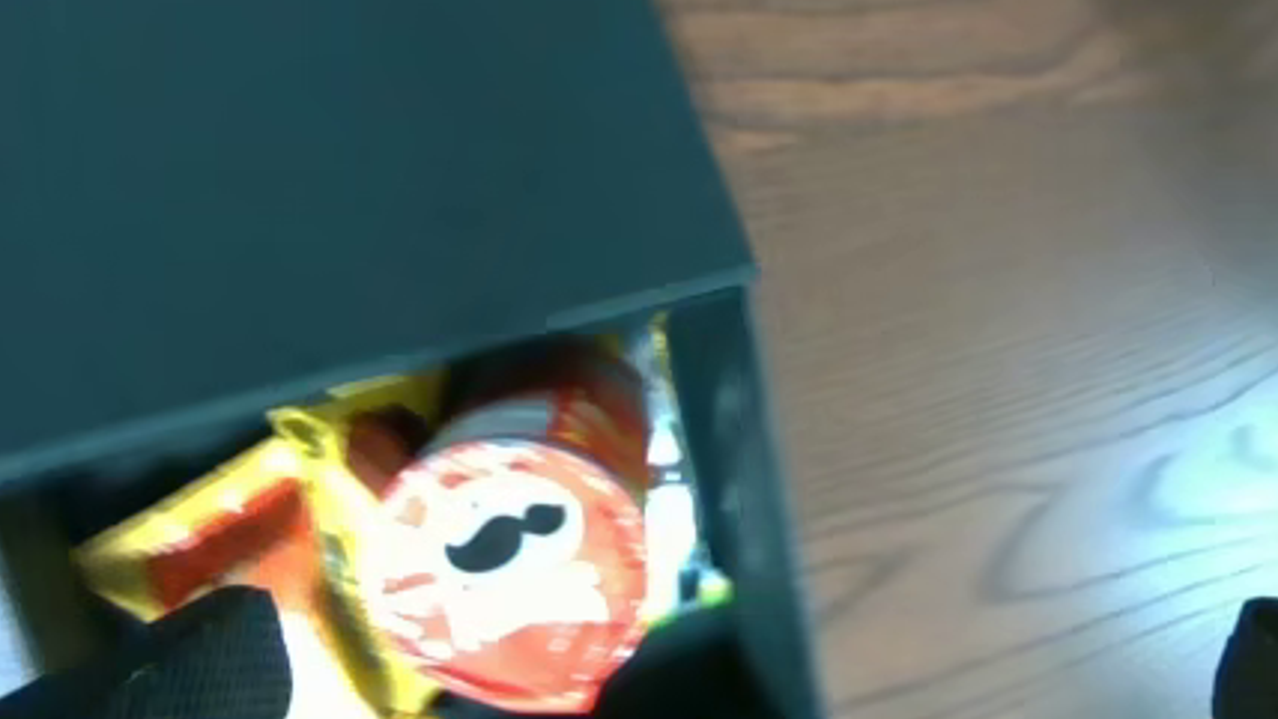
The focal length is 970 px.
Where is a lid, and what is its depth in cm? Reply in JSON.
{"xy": [297, 153], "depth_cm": 25.2}
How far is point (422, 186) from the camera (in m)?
0.260
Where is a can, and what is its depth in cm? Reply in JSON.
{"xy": [509, 583], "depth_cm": 23.6}
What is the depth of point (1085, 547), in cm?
46.5
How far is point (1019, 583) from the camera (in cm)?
44.9
